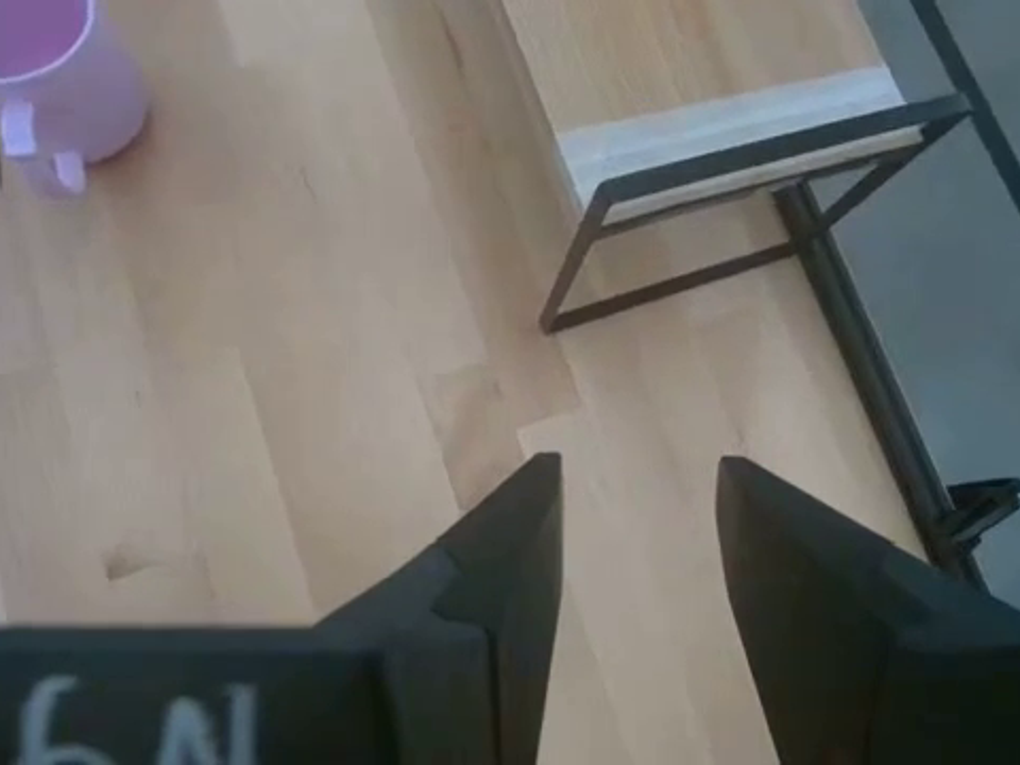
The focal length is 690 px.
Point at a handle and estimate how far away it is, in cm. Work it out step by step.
Position in the image: (54, 171)
Opposite edges: (2, 113), (80, 195)
Apparent size = sqrt((80 - 2)^2 + (195 - 113)^2) = 113 px
Actual size ≈ 6.4 cm
Depth = focal length * actual size / apparent size = 690 * 6.4 / 113 = 39.1 cm
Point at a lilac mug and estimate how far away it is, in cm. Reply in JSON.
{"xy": [24, 54], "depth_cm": 38.7}
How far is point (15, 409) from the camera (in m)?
0.370
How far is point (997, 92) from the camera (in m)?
1.692
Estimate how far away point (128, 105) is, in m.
0.398
